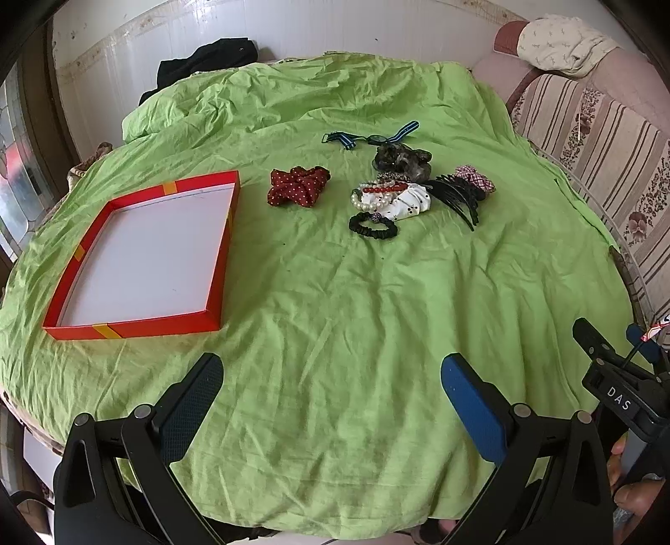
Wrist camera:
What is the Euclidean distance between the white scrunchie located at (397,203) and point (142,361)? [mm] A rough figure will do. Around 336 millimetres, point to point.
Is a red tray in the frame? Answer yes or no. Yes
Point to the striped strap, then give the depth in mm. (372,139), 488 millimetres
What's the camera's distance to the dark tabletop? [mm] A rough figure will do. This image doesn't seem to have a dark tabletop in it.
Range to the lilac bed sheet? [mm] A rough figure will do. I can't tell, because I don't see any lilac bed sheet.
